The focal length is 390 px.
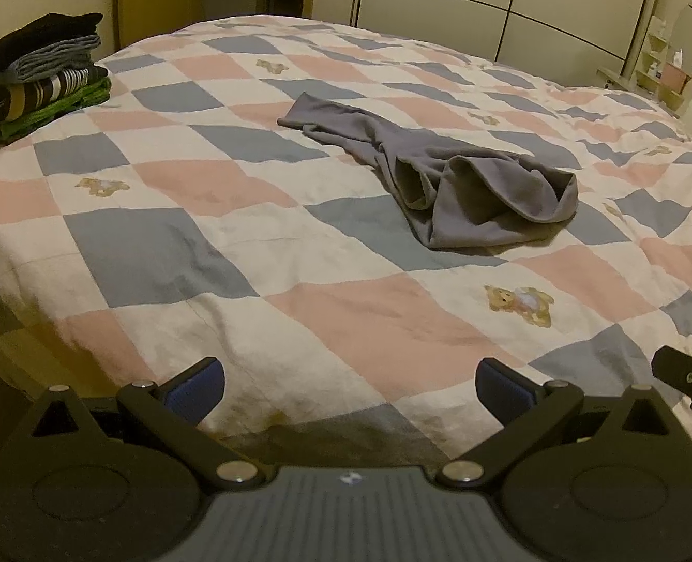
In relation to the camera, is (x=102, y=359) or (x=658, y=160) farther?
(x=658, y=160)

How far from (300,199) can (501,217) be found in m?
0.24

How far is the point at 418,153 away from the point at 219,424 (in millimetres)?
374

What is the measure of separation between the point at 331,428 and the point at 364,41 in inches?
49.18

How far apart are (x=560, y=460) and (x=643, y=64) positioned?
2.58 meters

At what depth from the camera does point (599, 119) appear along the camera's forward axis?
2.997ft

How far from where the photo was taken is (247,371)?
27.5 cm

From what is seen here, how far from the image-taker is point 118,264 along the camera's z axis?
311mm

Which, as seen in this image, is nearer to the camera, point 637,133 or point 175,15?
point 637,133

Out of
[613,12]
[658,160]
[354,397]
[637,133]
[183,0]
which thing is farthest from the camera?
[183,0]

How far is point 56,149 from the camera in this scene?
0.45 m

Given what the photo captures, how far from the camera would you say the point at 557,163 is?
657mm

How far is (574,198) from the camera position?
0.45 metres

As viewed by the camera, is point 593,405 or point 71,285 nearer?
point 593,405

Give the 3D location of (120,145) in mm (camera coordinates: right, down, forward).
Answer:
(-335, -198, 477)

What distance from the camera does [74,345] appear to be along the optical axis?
0.28 meters

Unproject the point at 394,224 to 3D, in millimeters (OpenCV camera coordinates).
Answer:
(54, -63, 425)

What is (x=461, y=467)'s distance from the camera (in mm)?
61

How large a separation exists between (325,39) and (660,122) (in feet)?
3.61

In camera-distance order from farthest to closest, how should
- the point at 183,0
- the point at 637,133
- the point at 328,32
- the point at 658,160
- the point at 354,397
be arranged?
1. the point at 183,0
2. the point at 328,32
3. the point at 637,133
4. the point at 658,160
5. the point at 354,397

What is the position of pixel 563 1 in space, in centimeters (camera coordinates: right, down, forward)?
(127.3, -163.5, 155.4)

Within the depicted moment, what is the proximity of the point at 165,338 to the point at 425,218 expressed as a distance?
0.29 meters

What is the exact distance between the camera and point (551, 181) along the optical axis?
1.533 ft
